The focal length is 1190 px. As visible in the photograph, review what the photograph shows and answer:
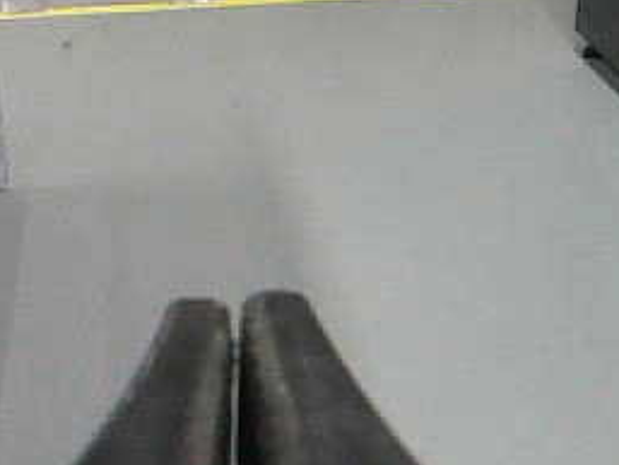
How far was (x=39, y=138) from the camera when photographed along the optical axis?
2.347 metres

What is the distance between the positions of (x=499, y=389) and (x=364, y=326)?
0.739 feet

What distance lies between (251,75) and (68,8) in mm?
699

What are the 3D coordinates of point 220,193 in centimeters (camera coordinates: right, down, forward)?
(-16.1, -6.8, 214.1)

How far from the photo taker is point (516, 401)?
5.392 ft

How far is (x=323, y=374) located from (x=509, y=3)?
3048 mm

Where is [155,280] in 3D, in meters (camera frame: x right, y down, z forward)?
(-0.245, 0.076, 1.895)

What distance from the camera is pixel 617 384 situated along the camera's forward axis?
1683 mm

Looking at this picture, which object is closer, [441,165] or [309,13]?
[441,165]

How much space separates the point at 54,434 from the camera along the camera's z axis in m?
1.573

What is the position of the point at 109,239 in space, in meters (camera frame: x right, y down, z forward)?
(-0.337, 0.013, 2.001)

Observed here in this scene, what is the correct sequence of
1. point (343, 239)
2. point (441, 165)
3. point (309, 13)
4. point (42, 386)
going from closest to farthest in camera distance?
1. point (42, 386)
2. point (343, 239)
3. point (441, 165)
4. point (309, 13)

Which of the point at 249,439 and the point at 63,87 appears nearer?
the point at 249,439

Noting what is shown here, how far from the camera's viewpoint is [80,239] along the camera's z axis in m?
2.000

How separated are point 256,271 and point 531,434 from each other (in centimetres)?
52.8

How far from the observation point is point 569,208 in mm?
2100

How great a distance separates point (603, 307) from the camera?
1.844 metres

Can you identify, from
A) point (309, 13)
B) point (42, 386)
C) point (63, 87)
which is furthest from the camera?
point (309, 13)

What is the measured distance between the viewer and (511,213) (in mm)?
2092

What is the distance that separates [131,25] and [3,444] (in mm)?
1578

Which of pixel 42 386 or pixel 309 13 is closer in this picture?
pixel 42 386

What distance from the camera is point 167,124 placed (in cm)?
240.4

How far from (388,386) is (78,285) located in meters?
0.530
